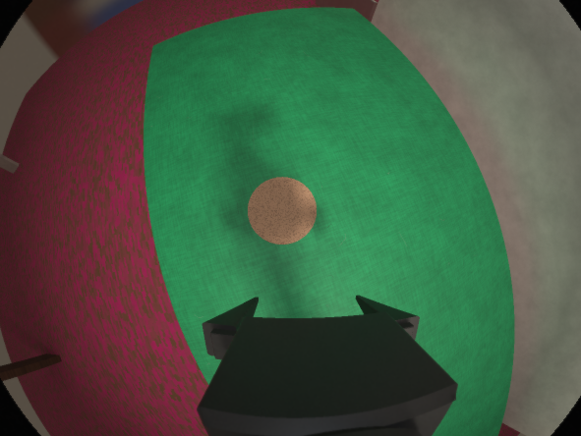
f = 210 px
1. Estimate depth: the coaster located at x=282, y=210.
26.8 cm
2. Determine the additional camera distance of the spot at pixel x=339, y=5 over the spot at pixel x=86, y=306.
32.5 cm
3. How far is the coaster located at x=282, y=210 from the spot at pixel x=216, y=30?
48.9 cm
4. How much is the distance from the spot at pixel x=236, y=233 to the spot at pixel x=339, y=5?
205.4 cm
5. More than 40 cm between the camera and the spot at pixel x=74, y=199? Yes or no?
yes
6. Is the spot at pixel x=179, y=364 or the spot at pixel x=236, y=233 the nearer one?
the spot at pixel x=236, y=233
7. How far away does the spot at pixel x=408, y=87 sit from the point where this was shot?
33.1 cm
